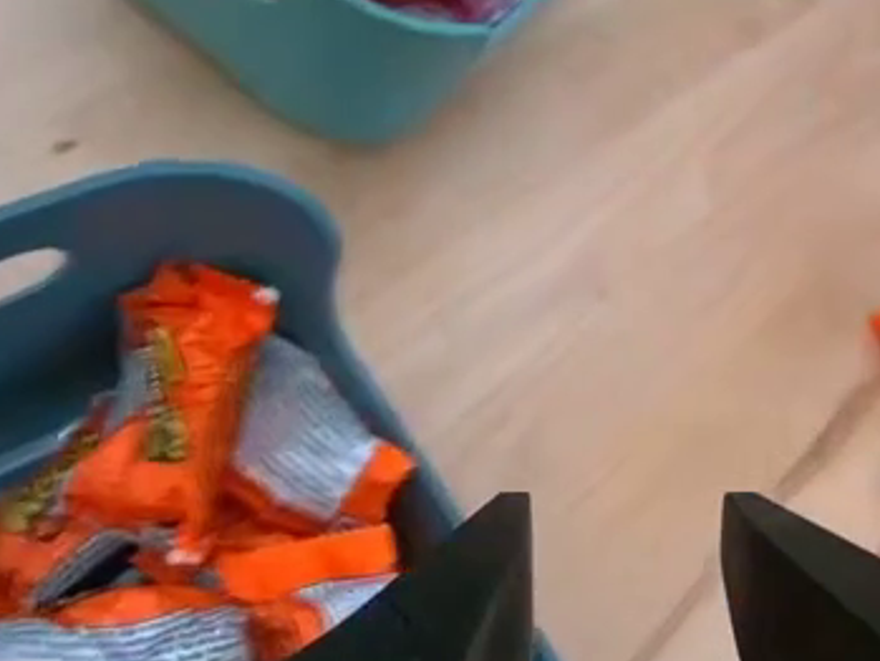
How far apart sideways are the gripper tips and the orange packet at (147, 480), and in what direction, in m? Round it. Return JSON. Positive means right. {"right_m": -0.10}
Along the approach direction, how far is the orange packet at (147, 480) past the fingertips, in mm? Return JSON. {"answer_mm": 63}
